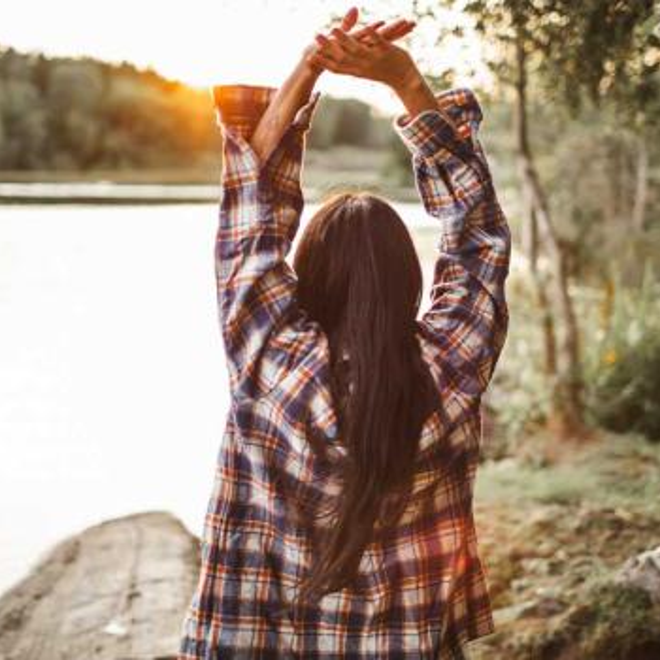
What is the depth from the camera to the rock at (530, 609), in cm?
363.9
